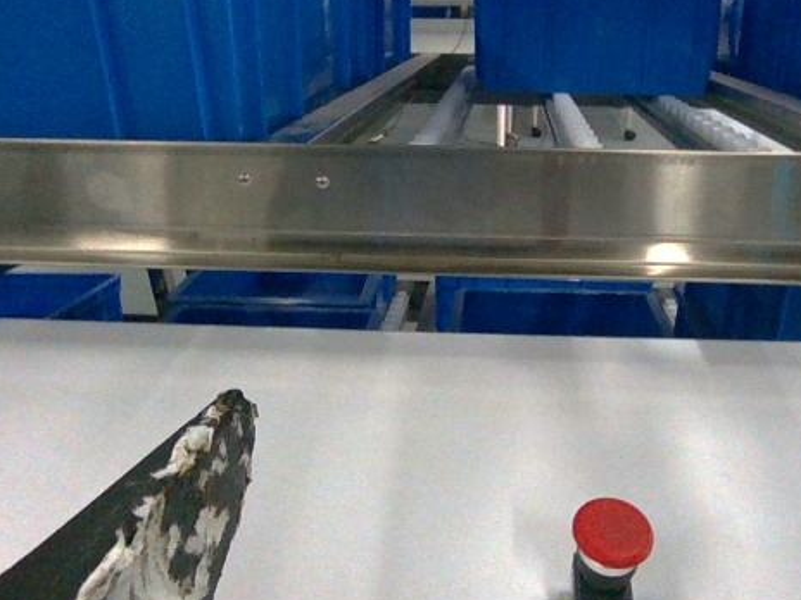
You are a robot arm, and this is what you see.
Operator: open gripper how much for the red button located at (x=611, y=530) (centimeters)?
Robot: Approximately 3.8cm.
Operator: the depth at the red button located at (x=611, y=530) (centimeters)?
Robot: 32.9cm, roughly.
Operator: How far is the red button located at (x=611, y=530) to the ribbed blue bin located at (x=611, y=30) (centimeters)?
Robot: 74.0cm or so.
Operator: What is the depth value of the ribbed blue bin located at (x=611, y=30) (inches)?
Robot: 36.3in.
